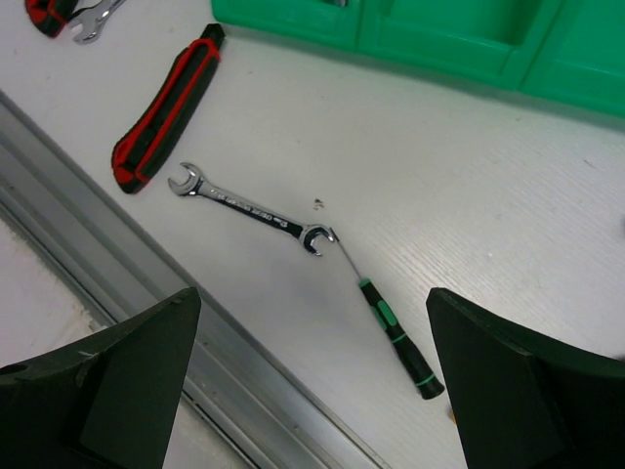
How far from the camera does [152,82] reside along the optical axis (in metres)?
0.337

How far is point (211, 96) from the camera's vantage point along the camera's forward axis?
32.8 centimetres

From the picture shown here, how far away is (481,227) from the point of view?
0.292 meters

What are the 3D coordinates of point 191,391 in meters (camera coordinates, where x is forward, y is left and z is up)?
(0.317, 0.104, -0.128)

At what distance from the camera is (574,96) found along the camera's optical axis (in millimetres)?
262

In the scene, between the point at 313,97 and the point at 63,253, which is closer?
the point at 313,97

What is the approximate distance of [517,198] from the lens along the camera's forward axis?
290 millimetres

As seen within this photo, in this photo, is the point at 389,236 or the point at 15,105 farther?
the point at 15,105

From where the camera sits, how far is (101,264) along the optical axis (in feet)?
1.108

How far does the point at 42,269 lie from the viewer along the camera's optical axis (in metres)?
0.337

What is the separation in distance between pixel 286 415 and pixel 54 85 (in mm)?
359

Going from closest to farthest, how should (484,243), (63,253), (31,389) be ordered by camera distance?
(31,389), (484,243), (63,253)

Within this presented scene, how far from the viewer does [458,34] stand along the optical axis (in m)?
0.261

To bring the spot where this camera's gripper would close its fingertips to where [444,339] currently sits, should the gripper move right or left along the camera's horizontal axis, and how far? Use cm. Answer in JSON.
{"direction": "right", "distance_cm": 4.6}

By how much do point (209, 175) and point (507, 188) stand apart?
23.9 cm

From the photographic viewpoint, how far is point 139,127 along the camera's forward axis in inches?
12.48

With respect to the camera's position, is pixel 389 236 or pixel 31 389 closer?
pixel 31 389

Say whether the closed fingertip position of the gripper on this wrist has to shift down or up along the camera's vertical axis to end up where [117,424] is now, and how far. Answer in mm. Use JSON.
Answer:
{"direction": "down", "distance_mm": 20}

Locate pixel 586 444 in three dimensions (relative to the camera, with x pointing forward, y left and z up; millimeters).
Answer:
(64, -45, -35)

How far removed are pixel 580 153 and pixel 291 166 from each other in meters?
0.222

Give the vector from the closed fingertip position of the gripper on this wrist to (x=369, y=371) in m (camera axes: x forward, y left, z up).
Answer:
(0.147, -0.042, -0.080)

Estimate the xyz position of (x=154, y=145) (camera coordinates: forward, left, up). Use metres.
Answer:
(0.316, 0.134, 0.076)

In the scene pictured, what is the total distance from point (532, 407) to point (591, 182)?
272mm

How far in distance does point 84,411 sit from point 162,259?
26.6 centimetres

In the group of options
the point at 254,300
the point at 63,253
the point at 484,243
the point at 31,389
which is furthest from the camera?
the point at 63,253

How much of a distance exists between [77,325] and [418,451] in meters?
0.297

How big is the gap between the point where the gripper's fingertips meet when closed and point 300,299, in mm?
161
